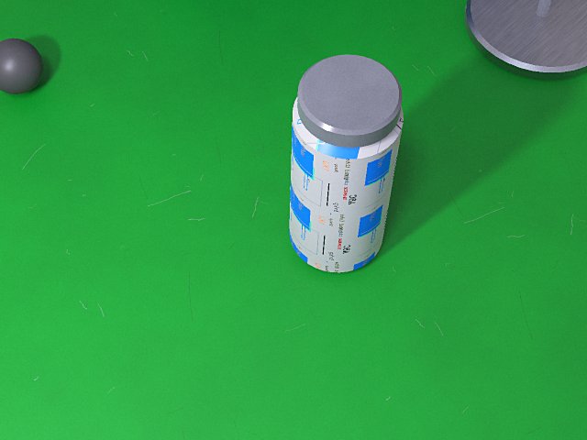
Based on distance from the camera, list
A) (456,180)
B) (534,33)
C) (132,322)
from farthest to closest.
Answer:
1. (534,33)
2. (456,180)
3. (132,322)

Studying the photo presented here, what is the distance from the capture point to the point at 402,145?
2.378ft

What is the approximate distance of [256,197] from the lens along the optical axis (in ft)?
2.291

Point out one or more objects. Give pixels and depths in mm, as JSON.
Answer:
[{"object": "jar", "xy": [343, 160], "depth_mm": 558}]

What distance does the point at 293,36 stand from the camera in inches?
30.69

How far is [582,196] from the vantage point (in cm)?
70.4

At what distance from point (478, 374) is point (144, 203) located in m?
0.248

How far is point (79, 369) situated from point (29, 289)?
68 millimetres

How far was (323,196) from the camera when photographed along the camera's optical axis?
592 mm

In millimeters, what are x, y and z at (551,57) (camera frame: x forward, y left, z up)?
(754, -191, 120)

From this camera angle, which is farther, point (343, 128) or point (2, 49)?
point (2, 49)

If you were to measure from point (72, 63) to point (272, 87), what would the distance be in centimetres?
15.1

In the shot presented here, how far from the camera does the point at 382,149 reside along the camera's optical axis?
0.560 metres

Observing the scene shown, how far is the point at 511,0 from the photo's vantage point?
78.5 centimetres

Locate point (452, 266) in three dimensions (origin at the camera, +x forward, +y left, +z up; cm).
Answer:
(67.1, -10.5, -3.0)

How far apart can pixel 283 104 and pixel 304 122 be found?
0.188 m

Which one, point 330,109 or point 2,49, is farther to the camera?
point 2,49

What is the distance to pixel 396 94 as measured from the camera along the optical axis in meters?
0.556
